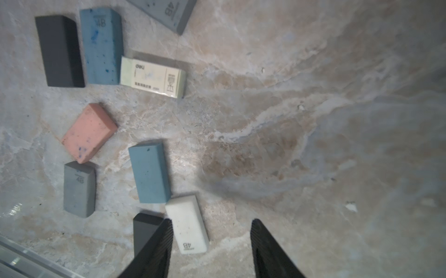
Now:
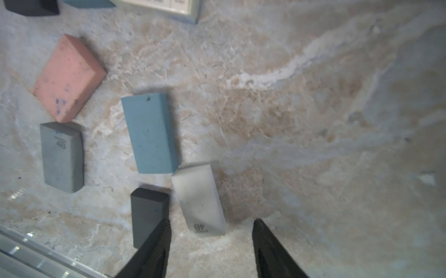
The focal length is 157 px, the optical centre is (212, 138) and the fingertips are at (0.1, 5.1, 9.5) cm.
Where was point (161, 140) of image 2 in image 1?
[157, 178]
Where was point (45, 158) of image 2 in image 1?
[66, 190]
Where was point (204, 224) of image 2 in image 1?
[191, 243]
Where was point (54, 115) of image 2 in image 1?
[76, 158]
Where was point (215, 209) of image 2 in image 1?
[199, 230]
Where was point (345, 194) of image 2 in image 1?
[296, 218]
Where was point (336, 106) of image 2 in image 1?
[282, 155]
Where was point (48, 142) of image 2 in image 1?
[69, 177]
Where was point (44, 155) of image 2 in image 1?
[65, 187]
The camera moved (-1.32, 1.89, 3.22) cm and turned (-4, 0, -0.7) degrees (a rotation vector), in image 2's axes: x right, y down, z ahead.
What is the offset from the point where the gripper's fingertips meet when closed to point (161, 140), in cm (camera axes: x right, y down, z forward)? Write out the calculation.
Match in image 1: (157, 178)
Lens distortion: small, but non-square pixels can throw off triangulation
Depth by eye ≈ 9.0 cm
Right of the camera = (x - centre x) · depth / focal length = (161 - 212) · 9.0 / 157 = -2.9 cm
Down from the camera = (y - centre y) · depth / focal length = (140 - 138) · 9.0 / 157 = 0.1 cm
From the fingertips = (right, down, depth) - fingertips = (-2.9, 0.1, 9.0) - (0.1, 5.1, 9.5) = (-3.0, -5.0, -0.5) cm
Between the fingers? no
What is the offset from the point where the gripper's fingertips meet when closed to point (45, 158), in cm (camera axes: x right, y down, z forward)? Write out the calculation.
Match in image 1: (66, 190)
Lens distortion: small
Corrected for the turn = (66, 190) rotated by (4, 0, 0.7) degrees = (68, 176)
Parallax in x = 68 - 45 = 23 px
Pixels from centre = 68 - 212 = -144 px
Depth = (focal length · move right - pixels from centre · move ahead) / parallax = (157 · (-1.32) - (-144) · 3.22) / 23 = (-207.24 - (-463.68)) / 23 = 256.44 / 23 = 11.1 cm
Right of the camera ≈ -11.9 cm
Down from the camera ≈ 1.3 cm
From the fingertips = (right, down, depth) - fingertips = (-11.9, 1.3, 11.1) - (0.1, 5.1, 9.5) = (-12.0, -3.8, 1.6) cm
Between the fingers? no
